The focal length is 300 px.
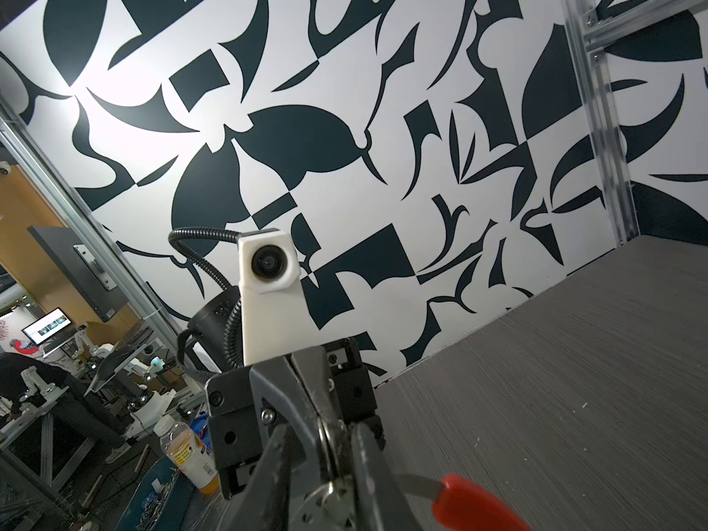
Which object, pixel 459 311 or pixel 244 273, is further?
pixel 459 311

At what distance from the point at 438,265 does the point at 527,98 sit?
372 millimetres

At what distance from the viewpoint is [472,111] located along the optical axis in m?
0.65

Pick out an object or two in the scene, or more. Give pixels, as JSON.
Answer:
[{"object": "small split ring", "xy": [325, 441]}]

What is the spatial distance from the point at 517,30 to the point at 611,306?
0.53 metres

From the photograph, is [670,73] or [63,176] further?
[670,73]

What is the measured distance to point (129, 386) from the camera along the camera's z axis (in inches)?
40.58

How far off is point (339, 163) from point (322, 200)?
3.12 inches

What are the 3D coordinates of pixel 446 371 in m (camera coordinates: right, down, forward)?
(0.191, 0.211, 0.653)

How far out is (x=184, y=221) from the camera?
0.59 meters

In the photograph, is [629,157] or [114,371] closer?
[114,371]

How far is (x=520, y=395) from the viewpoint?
1.758ft

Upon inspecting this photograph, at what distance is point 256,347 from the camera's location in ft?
0.56

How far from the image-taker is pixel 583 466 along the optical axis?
0.42 meters

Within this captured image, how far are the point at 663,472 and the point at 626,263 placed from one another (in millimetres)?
425

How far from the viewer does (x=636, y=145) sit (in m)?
0.68

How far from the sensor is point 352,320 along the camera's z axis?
733 mm

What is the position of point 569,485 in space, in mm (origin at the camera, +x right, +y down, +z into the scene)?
(273, 263, 409)
